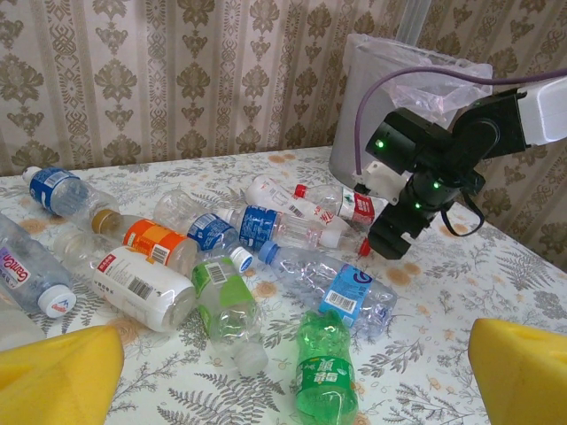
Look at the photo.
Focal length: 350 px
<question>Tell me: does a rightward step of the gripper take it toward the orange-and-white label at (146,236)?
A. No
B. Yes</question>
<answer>A</answer>
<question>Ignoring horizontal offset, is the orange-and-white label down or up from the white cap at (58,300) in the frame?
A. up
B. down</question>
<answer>A</answer>
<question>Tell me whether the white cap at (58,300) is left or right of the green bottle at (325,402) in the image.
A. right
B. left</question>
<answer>B</answer>
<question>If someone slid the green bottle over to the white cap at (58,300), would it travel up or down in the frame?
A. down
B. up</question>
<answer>B</answer>
